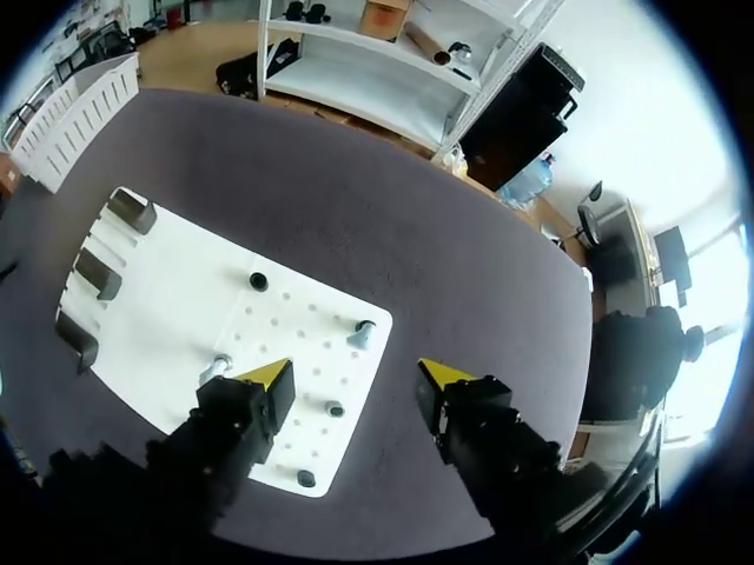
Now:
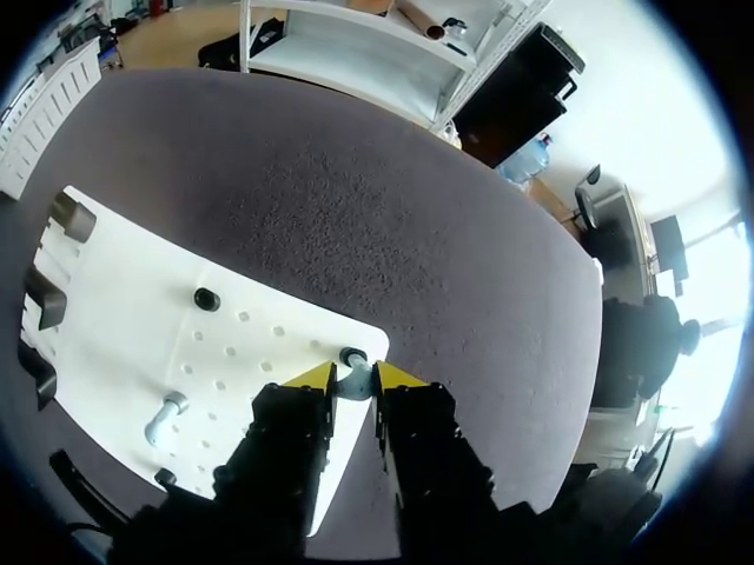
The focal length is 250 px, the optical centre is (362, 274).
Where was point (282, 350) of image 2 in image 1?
[313, 322]
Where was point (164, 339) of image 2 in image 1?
[217, 312]
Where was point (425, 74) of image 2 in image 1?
[434, 97]
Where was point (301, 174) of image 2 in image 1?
[328, 194]
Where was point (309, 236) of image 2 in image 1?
[335, 240]
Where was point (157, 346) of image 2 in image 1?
[209, 317]
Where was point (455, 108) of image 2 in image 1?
[461, 131]
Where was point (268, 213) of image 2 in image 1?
[303, 222]
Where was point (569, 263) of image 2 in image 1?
[558, 273]
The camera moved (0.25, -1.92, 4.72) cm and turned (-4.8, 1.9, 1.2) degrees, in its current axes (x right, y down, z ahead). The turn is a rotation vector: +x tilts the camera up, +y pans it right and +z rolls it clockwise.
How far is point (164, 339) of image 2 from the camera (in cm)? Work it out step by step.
Match in image 1: (217, 312)
Lens distortion: too large to triangulate
Depth by eye ≈ 9.8 cm
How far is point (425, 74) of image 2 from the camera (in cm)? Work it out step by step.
Match in image 1: (434, 97)
Lens distortion: too large to triangulate
Depth by eye ≈ 116.3 cm
